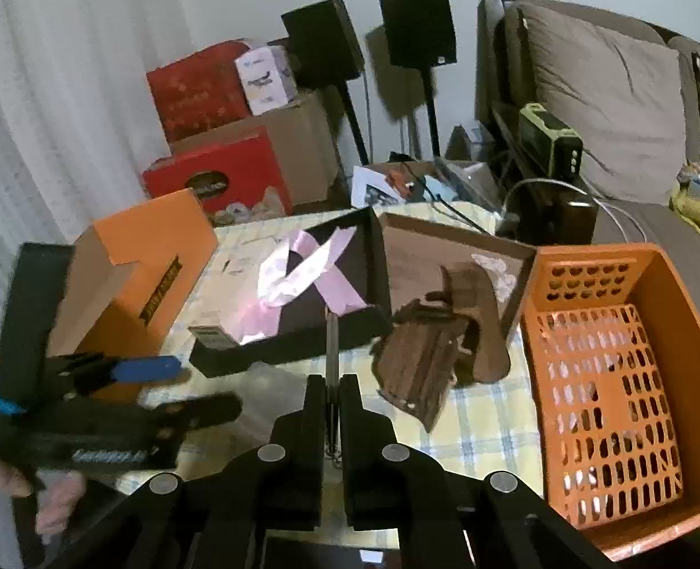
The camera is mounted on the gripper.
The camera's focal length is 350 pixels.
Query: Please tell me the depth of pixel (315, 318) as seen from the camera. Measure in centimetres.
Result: 27.7 cm.
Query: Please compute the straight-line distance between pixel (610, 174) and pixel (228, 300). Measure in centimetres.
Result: 88.9 cm.
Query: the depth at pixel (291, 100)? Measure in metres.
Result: 0.763 m.
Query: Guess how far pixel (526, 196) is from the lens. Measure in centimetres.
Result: 53.9 cm.
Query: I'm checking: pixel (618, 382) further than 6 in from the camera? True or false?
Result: True.
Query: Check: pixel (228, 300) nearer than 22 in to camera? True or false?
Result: True.
